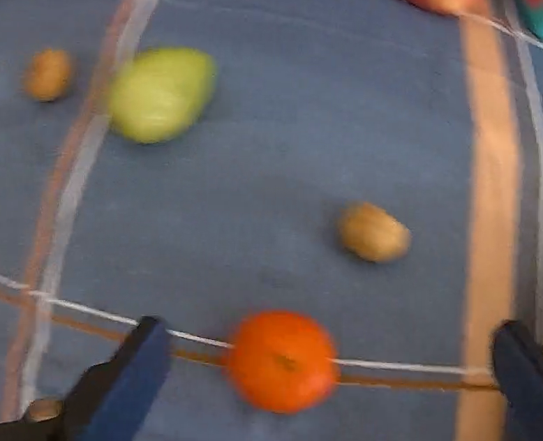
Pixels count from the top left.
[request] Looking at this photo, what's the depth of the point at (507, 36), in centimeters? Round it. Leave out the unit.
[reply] 24
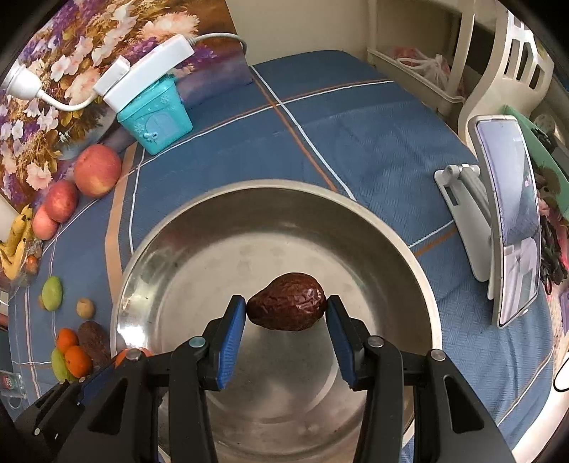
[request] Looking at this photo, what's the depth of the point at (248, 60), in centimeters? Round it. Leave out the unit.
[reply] 29
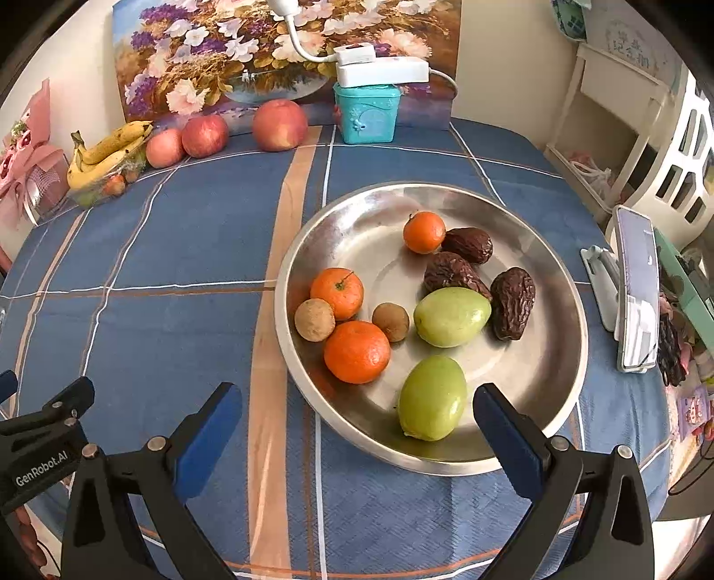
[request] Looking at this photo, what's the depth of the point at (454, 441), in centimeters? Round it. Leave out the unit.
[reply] 14
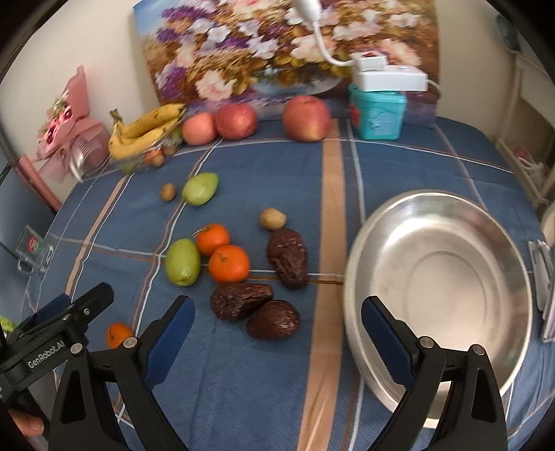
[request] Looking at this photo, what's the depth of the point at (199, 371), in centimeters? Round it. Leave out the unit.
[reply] 16
